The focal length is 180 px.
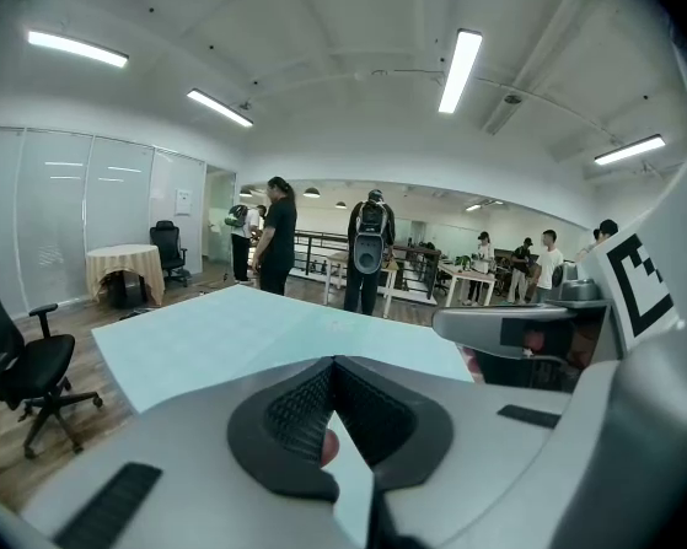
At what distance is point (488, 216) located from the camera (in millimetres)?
4640

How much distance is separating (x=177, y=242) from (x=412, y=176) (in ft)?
13.771

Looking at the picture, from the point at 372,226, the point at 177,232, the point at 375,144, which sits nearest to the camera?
the point at 372,226

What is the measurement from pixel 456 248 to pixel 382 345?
17.928 feet

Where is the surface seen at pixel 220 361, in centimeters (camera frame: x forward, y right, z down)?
(42.5, -33.6, 24.6)

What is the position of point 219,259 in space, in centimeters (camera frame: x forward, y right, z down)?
(406.7, -311.0, -36.0)

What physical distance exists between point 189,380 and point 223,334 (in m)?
0.220

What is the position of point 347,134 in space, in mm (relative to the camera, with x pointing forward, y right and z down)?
(2978, 109, -2630)

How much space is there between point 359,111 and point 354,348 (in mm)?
3945

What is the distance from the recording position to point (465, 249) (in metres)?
4.939

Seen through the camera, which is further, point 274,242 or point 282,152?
point 282,152

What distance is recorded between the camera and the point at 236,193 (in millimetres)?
3726

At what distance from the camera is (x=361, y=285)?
2.207 m

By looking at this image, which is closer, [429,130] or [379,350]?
[379,350]

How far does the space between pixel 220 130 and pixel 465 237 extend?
6689mm

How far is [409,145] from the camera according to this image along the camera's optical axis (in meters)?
2.817

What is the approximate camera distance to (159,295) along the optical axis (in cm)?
179.0

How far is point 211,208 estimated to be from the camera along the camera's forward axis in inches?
145.06

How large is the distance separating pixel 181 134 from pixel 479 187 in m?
5.371

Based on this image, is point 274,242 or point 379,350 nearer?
point 379,350

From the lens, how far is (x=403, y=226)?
17.049 ft

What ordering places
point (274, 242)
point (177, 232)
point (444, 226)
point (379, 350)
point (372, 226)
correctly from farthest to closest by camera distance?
point (444, 226) → point (177, 232) → point (372, 226) → point (274, 242) → point (379, 350)

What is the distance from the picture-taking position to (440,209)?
4859 mm
